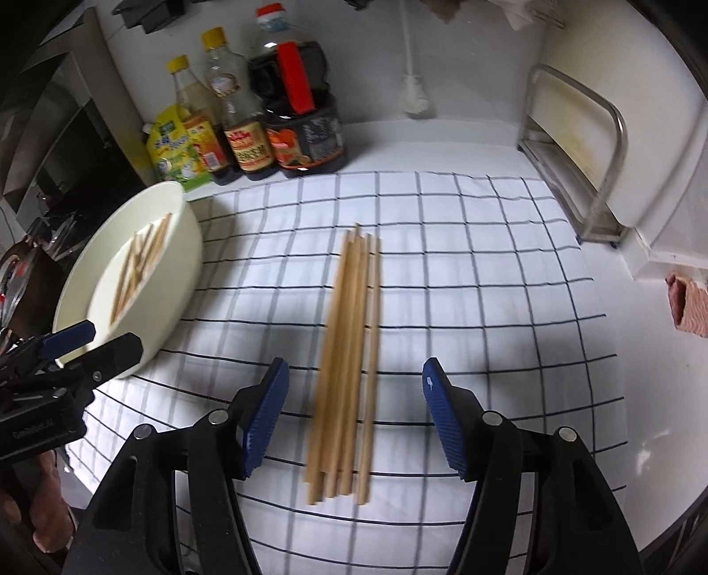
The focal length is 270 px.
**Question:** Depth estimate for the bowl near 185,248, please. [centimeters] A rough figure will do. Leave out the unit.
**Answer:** 24

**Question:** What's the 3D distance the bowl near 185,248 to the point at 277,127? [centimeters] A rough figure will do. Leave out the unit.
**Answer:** 18

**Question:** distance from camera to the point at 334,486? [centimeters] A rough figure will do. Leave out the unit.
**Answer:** 16

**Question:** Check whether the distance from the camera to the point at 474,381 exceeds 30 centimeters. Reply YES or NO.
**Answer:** NO

